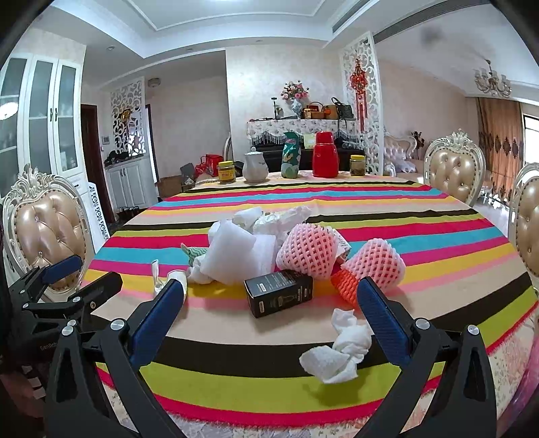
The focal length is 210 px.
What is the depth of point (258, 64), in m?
2.388
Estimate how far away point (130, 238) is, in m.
0.500
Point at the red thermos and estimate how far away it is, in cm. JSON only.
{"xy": [324, 158], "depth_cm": 99.4}
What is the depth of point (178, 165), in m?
3.702
